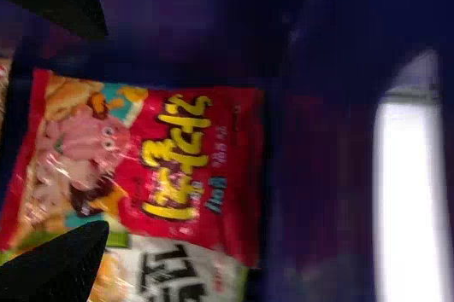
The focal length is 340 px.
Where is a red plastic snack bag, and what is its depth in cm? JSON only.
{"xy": [158, 163], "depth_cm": 29.6}
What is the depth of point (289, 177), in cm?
29.0
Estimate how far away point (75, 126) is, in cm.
30.1
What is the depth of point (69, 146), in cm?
29.4
